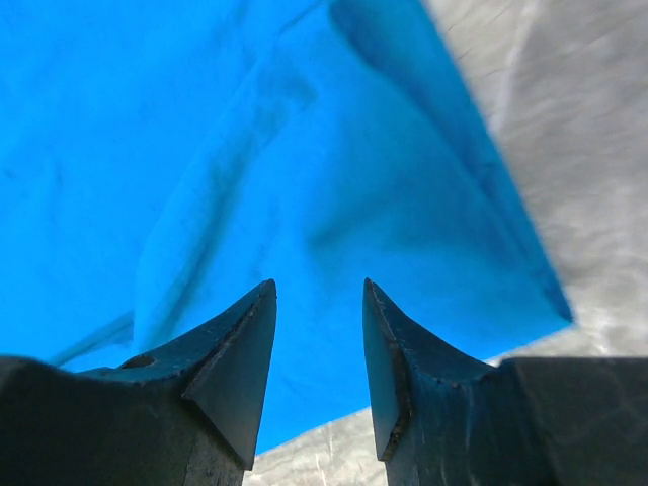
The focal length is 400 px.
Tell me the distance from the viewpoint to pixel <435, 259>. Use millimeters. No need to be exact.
around 170 millimeters
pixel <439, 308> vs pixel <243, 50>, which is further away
pixel <439, 308>
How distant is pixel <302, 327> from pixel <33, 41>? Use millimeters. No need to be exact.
around 162 millimeters
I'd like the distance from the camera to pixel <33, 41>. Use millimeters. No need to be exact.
around 153 millimeters
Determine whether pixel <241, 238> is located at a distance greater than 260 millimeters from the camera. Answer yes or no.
no
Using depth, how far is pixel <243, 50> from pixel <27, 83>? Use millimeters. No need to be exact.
around 93 millimeters
